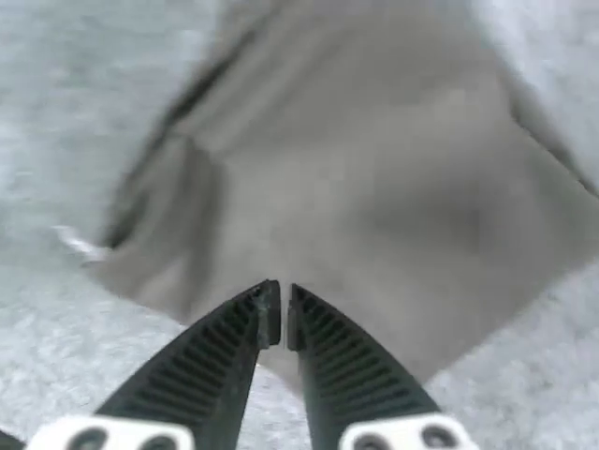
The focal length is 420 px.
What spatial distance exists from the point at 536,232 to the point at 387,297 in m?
0.074

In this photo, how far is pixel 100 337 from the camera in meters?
0.219

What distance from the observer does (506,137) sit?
176mm

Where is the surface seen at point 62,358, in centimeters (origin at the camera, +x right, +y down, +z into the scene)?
(-13.0, 7.0, 22.4)

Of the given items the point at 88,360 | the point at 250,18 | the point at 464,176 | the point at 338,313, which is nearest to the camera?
the point at 338,313

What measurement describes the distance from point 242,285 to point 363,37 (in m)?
0.122

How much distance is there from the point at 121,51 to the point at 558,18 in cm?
16.6

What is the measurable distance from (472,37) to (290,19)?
0.226ft

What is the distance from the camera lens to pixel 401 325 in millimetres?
215

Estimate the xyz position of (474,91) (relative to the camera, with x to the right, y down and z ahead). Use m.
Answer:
(0.066, -0.053, 0.168)

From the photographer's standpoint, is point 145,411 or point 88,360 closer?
point 145,411

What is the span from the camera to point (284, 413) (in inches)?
9.44

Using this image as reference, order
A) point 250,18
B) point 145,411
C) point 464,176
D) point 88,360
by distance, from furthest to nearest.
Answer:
1. point 88,360
2. point 464,176
3. point 250,18
4. point 145,411

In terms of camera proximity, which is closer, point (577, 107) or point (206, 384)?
point (206, 384)

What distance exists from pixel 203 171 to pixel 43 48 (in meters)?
0.075

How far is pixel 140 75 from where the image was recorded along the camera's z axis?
0.166m

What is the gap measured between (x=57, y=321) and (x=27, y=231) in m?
0.050

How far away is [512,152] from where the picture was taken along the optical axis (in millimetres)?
178

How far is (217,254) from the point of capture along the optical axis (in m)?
0.199

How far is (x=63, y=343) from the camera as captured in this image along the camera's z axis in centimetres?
22.0

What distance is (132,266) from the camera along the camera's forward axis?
202mm

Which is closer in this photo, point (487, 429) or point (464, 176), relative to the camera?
point (464, 176)

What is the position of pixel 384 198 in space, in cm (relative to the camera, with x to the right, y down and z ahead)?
(3.3, -1.2, 18.7)
